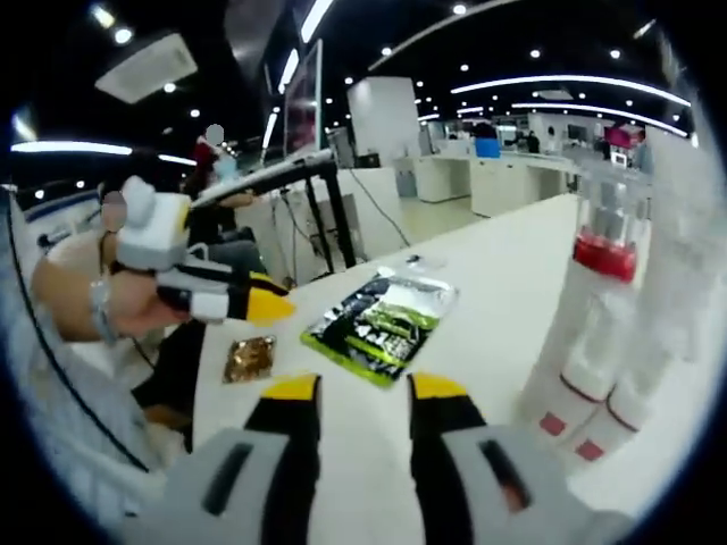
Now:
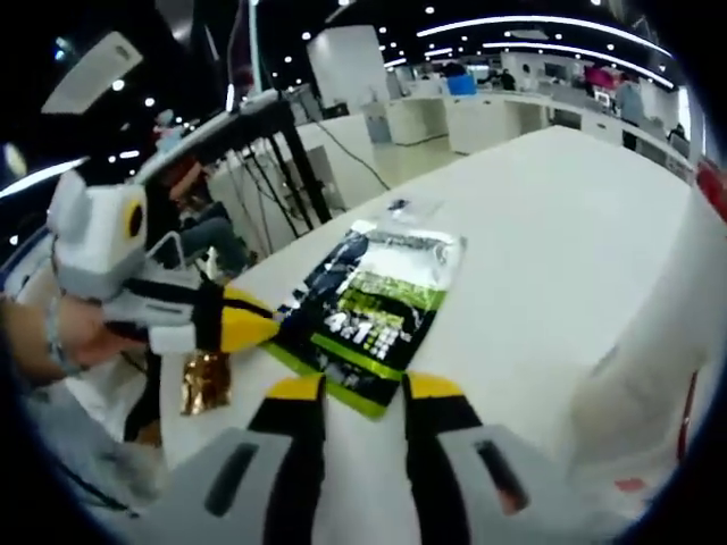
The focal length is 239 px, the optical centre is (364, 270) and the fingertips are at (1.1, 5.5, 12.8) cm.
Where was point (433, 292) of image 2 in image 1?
[431, 318]
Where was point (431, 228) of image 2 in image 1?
[435, 278]
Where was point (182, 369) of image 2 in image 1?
[230, 345]
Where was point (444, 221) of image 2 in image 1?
[447, 275]
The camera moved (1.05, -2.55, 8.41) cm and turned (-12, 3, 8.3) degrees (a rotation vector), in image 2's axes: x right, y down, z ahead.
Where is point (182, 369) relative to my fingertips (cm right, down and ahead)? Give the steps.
Match in image 1: (230, 345)
Lens distortion: too large to triangulate
Estimated depth ≈ 16.9 cm
Right of the camera ≈ -18.0 cm
Down from the camera ≈ 9.8 cm
From the fingertips = (right, down, depth) - fingertips = (-18.0, 9.8, 16.9) - (1.1, 5.5, 12.8) = (-19.1, 4.3, 4.1) cm
Between the fingers? no
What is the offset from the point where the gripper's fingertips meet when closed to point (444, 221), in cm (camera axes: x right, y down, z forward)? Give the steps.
Match in image 1: (447, 275)
Lens distortion: small
Without the rotation = (447, 275) rotated by (12, -3, -8.3) degrees = (431, 214)
Parallax in x = 431 - 444 = -13 px
Pixels from centre = 431 - 364 = 67 px
Depth = (focal length · move right - pixels from centre · move ahead) / parallax = (239 · 1.05 - 67 · 8.41) / (-13) = (250.95 - 563.47) / (-13) = -312.52 / (-13) = 24.0 cm
Right of the camera ≈ 8.6 cm
Down from the camera ≈ -5.2 cm
From the fingertips = (right, down, depth) - fingertips = (8.6, -5.2, 24.0) - (1.1, 5.5, 12.8) = (7.5, -10.7, 11.2) cm
Between the fingers? no
